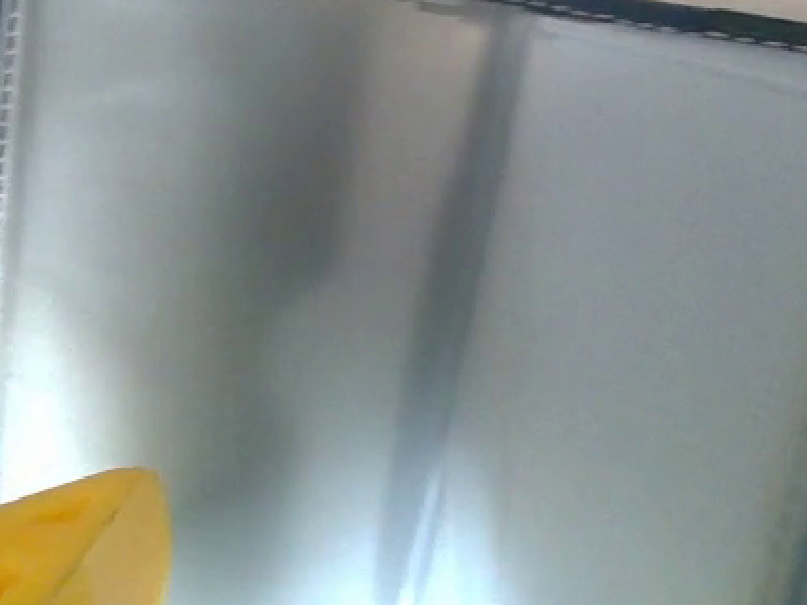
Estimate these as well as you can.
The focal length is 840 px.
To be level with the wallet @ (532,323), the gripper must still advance 0.8 centimeters.
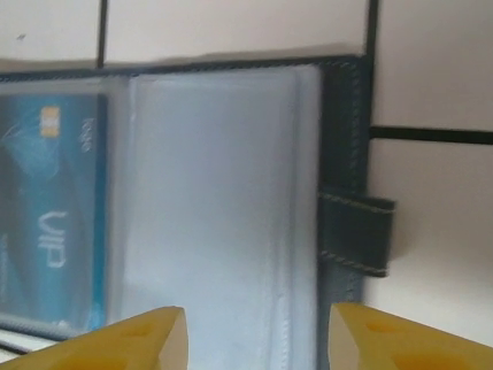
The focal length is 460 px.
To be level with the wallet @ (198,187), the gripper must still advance 6.6 centimeters.
